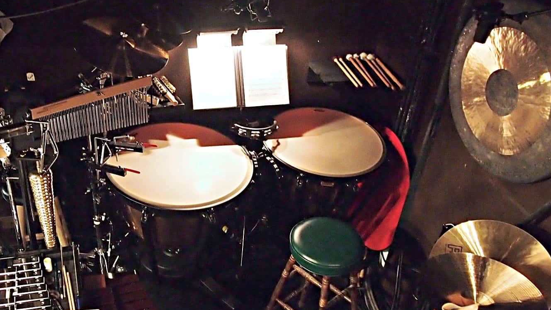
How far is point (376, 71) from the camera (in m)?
3.910
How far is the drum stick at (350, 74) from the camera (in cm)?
390.4
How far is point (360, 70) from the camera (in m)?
3.906
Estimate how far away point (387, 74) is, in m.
3.883
